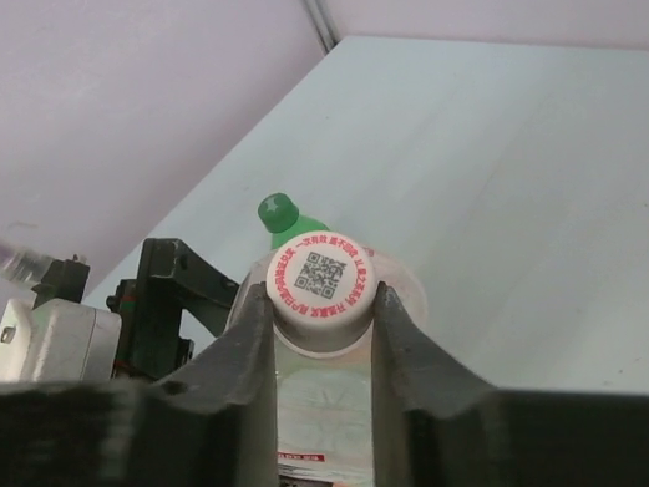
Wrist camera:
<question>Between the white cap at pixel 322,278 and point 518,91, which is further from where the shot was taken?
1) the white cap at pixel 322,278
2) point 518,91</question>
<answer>2</answer>
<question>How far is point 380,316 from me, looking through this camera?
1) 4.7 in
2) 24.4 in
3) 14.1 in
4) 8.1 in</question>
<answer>1</answer>
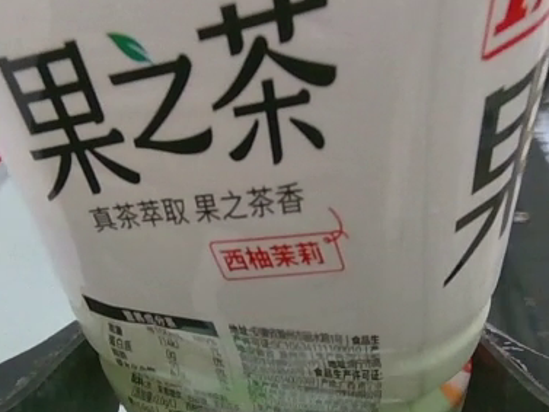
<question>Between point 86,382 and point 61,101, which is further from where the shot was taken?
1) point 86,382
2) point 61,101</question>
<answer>1</answer>
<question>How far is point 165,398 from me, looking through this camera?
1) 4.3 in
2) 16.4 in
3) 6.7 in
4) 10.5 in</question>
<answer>1</answer>
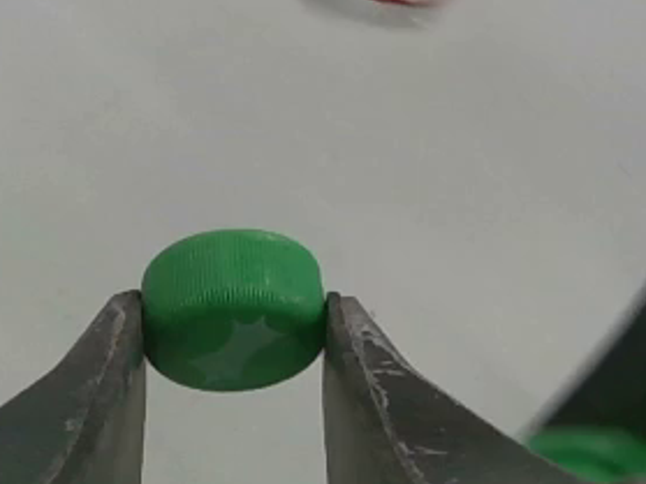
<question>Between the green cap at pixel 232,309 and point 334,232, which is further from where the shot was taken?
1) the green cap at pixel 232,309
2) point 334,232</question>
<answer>2</answer>
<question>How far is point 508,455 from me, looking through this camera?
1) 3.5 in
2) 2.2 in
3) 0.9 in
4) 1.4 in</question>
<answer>1</answer>
